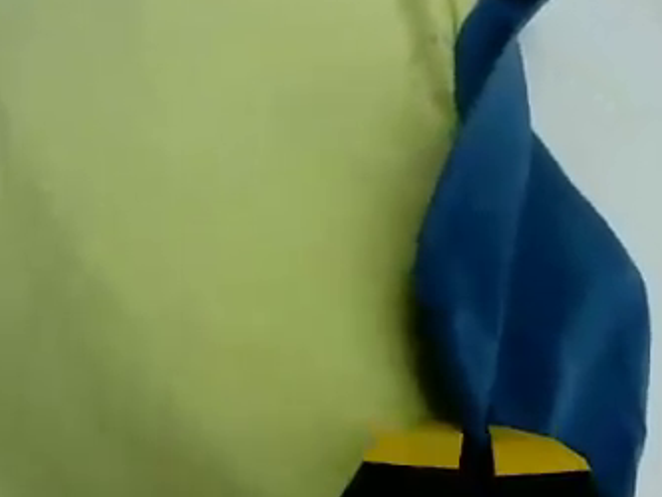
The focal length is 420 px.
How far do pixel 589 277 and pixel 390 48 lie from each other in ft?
0.404

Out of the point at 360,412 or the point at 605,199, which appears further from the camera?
the point at 605,199

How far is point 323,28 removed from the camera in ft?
0.539

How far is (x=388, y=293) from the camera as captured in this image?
128mm

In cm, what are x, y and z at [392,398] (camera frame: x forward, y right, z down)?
(11.7, 1.6, 4.4)

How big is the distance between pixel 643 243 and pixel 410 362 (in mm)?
123

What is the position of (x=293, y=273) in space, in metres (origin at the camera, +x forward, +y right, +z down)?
(0.128, -0.012, 0.007)

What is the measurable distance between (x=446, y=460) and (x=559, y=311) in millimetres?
66

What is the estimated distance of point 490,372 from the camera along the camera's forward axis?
0.354ft

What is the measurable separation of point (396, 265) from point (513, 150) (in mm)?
60

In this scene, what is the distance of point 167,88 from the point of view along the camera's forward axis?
146 mm

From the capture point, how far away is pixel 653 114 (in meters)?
0.186

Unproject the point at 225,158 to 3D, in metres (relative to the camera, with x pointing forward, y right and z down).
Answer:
(0.139, -0.037, -0.030)

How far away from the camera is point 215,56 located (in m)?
0.154

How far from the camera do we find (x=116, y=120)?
139mm

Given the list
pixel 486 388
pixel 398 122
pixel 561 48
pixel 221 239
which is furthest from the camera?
pixel 561 48

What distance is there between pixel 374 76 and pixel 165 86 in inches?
3.31

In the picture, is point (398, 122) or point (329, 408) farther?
point (398, 122)

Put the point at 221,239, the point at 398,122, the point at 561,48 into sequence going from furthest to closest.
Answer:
the point at 561,48, the point at 398,122, the point at 221,239

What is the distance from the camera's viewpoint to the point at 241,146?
14.1 centimetres

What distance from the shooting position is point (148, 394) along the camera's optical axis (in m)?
0.110

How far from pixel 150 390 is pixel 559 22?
0.900 ft

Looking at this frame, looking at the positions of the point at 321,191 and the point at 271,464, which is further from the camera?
the point at 321,191
